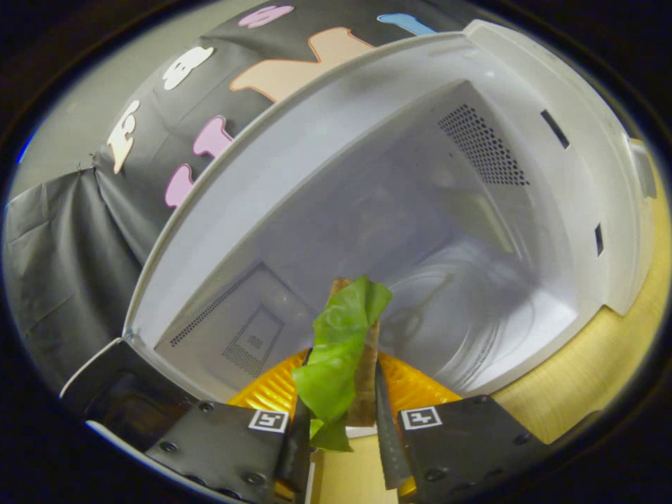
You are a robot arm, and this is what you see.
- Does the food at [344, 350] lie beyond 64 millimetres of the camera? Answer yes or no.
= yes
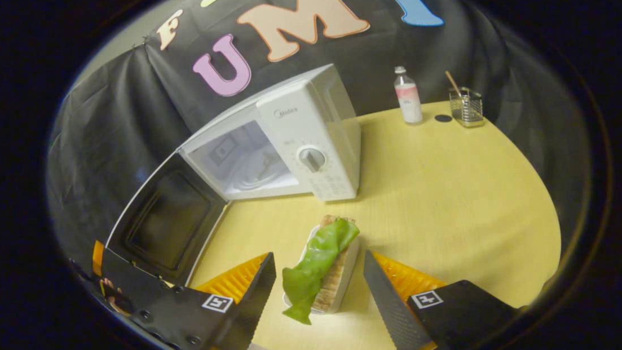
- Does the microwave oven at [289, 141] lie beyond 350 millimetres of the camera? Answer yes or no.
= no
